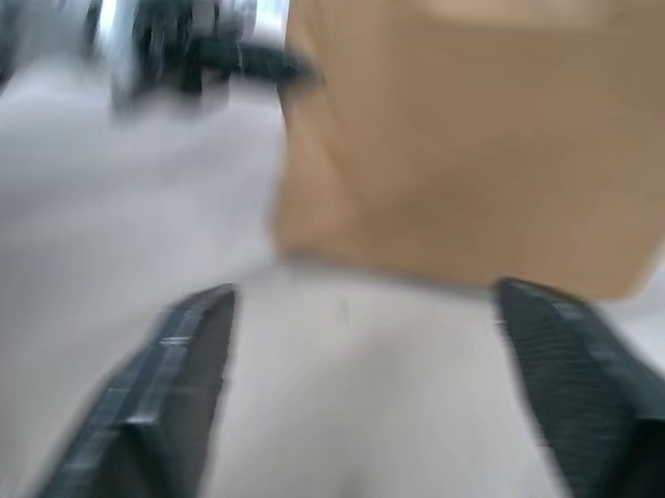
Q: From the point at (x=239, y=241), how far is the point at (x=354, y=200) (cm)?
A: Around 8 centimetres
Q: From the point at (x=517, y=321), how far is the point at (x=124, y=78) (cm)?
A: Around 23 centimetres
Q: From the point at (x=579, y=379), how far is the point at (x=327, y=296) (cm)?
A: Around 16 centimetres
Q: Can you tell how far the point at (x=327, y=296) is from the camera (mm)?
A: Around 222 millimetres
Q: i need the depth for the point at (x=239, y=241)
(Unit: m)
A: Around 0.26 metres
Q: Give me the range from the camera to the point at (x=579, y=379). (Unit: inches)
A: Around 3 inches
